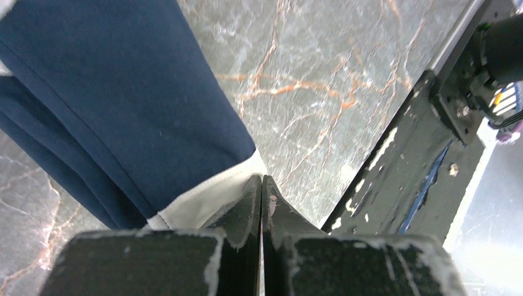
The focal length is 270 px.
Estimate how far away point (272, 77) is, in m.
0.163
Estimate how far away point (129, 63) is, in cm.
11.9
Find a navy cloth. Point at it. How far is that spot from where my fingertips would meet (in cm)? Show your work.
Where the fingertips would meet: at (262, 182), depth ≈ 14.9 cm
Navy cloth: at (118, 115), depth ≈ 11.7 cm
Forward = object depth - fingertip depth = 11.7 - 14.9 = -3.2 cm
Right of the fingertips ≈ -6.3 cm
Down from the fingertips ≈ -3.3 cm
Total distance = sqrt(forward^2 + right^2 + down^2) = sqrt((-3.2)^2 + (-6.3)^2 + (-3.3)^2) = 7.8 cm
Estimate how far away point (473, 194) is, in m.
0.266
